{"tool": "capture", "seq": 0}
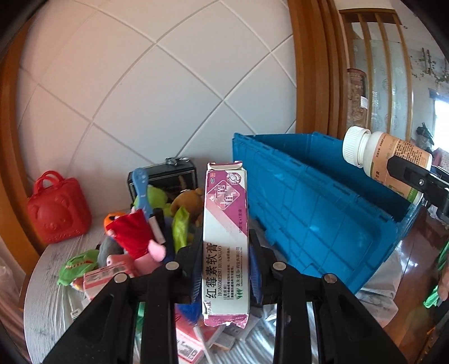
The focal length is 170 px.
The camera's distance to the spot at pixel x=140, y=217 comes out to 35.0 cm.
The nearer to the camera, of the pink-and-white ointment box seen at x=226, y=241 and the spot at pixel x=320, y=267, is the pink-and-white ointment box seen at x=226, y=241.
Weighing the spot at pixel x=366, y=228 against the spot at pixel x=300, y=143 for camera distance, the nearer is the spot at pixel x=366, y=228.
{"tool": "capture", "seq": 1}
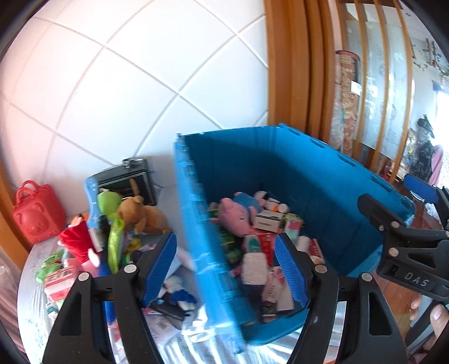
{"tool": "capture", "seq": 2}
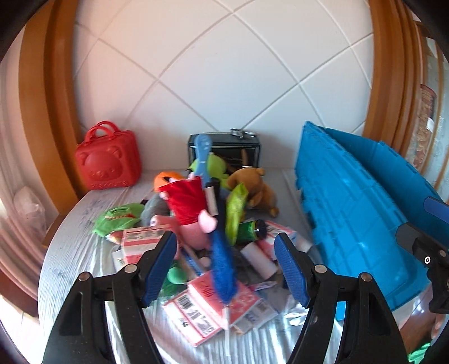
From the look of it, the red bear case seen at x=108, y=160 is 55.5 cm from the camera.
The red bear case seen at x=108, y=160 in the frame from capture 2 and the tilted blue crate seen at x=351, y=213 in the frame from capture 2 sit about 76.2 cm from each other.
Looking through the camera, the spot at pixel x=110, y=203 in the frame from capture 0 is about 66.5 cm away.
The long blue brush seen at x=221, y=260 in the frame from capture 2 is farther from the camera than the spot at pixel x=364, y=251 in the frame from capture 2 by 11.0 cm.
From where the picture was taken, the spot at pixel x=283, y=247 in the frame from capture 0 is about 35.3 cm away.
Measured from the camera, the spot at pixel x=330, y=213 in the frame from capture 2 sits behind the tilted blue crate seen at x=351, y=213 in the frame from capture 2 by 7.7 cm.
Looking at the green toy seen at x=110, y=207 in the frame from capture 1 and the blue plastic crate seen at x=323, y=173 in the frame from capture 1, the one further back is the green toy.
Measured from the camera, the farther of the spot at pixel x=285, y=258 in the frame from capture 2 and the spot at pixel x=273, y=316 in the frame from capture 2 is the spot at pixel x=273, y=316 in the frame from capture 2.
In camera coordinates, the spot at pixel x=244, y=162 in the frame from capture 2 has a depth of 61.9 cm.
